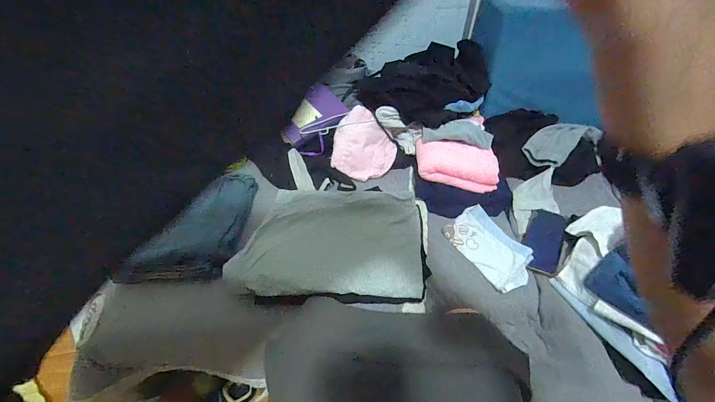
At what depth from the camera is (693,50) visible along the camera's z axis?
0.116 m

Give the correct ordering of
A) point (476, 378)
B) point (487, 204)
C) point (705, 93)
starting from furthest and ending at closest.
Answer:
point (487, 204) > point (476, 378) > point (705, 93)

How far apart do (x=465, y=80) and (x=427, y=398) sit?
73.6 cm

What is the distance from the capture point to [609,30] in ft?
0.415

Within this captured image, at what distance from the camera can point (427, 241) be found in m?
0.691

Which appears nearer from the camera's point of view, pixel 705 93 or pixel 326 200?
pixel 705 93

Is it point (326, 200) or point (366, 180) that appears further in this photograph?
point (366, 180)

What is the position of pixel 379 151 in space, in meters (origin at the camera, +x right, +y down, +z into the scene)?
(0.054, -0.124, 0.813)

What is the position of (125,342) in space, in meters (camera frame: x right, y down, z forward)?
(-0.447, 0.271, 0.624)

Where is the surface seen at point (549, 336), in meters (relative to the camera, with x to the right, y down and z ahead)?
(0.371, 0.261, 0.627)

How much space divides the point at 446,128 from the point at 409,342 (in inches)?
18.73

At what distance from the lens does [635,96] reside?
0.431ft

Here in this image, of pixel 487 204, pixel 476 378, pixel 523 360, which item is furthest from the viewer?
pixel 487 204

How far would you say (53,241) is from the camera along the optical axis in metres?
0.557

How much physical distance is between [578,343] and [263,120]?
80.4 centimetres

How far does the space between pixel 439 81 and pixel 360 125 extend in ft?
0.773

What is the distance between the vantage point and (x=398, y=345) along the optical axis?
1.729 feet

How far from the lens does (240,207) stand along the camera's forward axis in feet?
2.341

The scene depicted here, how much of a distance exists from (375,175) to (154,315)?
21.78 inches

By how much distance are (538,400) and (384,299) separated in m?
0.363

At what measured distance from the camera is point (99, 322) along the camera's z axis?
0.607 metres

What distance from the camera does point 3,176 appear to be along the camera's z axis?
0.439 metres

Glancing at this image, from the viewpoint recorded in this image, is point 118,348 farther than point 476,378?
Yes
